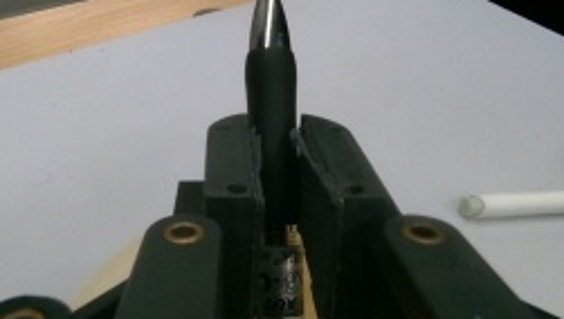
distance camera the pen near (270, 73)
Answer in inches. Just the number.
3.8

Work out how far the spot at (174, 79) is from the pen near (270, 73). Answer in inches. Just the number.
8.9

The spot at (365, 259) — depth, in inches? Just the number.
3.2

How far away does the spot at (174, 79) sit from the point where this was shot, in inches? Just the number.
12.2

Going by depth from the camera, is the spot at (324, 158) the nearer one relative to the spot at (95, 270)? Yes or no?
Yes

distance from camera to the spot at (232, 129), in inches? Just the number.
3.9

